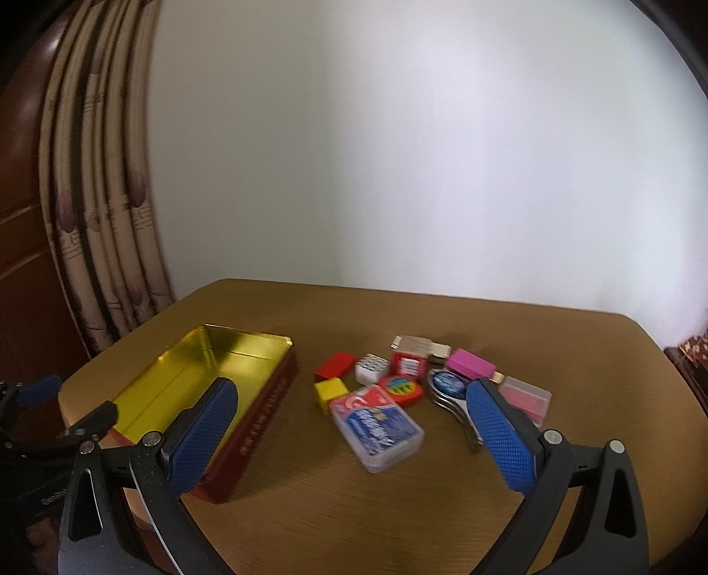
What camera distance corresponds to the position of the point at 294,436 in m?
0.265

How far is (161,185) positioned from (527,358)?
42.93 inches

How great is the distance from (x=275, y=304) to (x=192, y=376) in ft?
0.858

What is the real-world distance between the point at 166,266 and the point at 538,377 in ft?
3.669

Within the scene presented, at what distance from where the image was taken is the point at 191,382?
0.335 m

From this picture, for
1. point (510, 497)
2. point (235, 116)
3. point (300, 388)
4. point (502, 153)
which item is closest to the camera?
point (510, 497)

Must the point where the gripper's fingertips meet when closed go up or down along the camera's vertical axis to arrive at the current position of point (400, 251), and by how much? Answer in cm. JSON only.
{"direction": "up", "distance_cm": 14.1}

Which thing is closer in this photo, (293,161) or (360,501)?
(360,501)

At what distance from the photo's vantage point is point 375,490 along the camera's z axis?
0.205 metres

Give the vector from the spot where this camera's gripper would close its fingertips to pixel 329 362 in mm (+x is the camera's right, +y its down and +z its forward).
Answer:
(-33, 51, 238)

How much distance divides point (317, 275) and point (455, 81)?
55.6 centimetres

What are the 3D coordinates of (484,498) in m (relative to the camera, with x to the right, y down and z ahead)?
(0.121, 0.184, 0.180)

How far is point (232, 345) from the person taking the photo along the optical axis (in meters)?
0.388

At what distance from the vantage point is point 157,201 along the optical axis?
28.54 inches

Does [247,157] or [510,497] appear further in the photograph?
[247,157]

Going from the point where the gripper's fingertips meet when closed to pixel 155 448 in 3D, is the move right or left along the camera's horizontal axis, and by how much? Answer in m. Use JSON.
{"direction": "left", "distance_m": 0.060}

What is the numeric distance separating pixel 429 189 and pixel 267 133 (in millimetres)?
402

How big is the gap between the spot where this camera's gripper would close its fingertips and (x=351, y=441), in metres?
0.149

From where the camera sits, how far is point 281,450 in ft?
0.810

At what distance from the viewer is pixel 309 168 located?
0.559 meters

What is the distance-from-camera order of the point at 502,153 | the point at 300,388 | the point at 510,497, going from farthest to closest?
the point at 502,153
the point at 300,388
the point at 510,497

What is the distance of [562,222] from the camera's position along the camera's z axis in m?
0.443

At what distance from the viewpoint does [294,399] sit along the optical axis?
318 mm

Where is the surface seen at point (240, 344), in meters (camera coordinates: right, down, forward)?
(-0.169, 0.068, 0.384)

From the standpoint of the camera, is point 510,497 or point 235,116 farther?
point 235,116

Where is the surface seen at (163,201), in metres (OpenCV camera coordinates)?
(-0.643, -0.330, 0.719)

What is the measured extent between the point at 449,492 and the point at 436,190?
0.514 m
